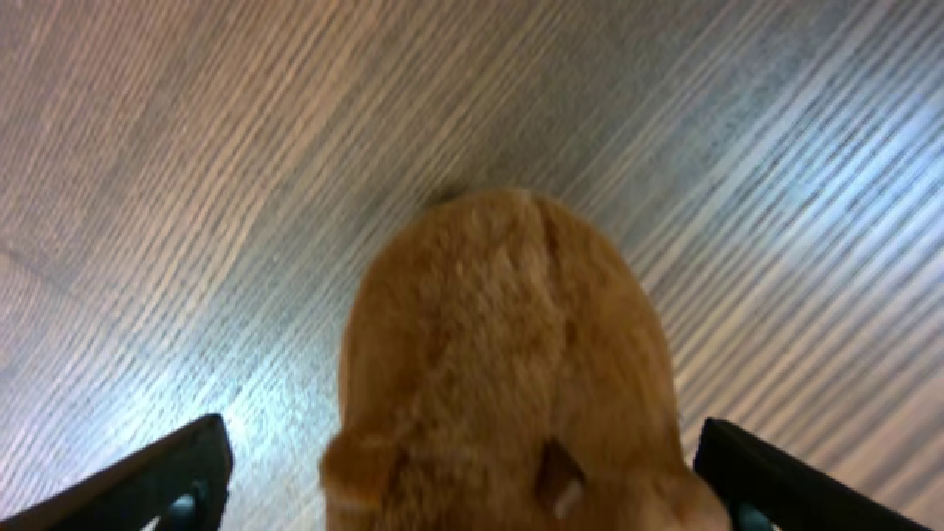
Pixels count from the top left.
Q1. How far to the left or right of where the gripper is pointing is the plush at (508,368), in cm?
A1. right by 0.7

